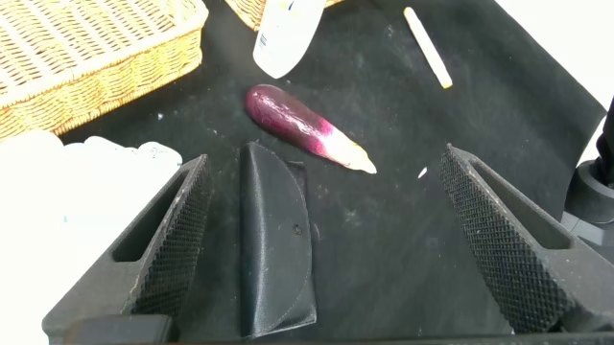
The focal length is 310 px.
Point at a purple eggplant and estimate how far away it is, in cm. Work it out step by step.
Location: (278, 111)
Edge pixels: (247, 93), (371, 172)
Span in pixels = √((371 - 247)² + (172 - 93)²) = 147 px
Actual span ≈ 17.1 cm
Depth = focal length × actual span / span in pixels = 310 × 17.1 / 147 = 36.1 cm
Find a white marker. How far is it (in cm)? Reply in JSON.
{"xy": [434, 58], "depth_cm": 49.1}
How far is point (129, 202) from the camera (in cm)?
20.5
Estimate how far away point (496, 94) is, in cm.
51.9
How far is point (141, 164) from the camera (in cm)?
21.9
